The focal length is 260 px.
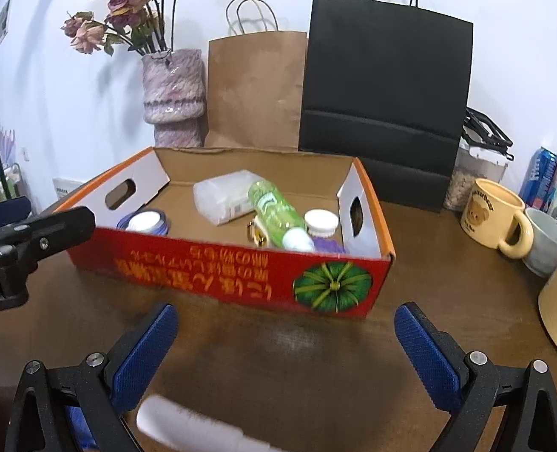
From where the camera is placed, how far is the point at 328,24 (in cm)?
29.1

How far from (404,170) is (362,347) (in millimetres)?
285

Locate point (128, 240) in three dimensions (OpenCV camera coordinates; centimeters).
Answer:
(-12.2, 1.2, 18.6)

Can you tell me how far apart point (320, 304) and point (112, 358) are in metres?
0.16

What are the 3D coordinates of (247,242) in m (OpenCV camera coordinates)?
(-0.034, 0.018, 0.288)

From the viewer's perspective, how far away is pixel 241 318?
0.667 ft

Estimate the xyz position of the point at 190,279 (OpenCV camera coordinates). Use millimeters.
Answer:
(-72, 44, 203)

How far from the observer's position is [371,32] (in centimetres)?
27.9

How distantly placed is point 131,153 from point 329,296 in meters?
0.71

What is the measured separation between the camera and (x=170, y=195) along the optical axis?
14.87 inches

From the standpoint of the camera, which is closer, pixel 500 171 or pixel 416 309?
pixel 416 309

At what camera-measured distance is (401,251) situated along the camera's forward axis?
28.3 cm

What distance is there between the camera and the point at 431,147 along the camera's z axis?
12.94 inches

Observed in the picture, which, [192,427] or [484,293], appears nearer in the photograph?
[192,427]

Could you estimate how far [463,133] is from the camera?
302 millimetres

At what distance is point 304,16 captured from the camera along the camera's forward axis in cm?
36.6

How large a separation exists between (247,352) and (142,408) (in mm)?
90

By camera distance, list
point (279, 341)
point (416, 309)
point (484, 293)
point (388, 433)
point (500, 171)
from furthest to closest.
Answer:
point (500, 171)
point (484, 293)
point (279, 341)
point (388, 433)
point (416, 309)

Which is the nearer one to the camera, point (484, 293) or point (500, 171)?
point (484, 293)

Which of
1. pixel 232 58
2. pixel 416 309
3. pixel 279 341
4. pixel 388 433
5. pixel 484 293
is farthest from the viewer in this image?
pixel 232 58

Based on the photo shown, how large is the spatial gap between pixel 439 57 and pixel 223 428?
45.8 centimetres

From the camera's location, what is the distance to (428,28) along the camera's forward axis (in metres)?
0.24

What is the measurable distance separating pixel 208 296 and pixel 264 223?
0.08 metres
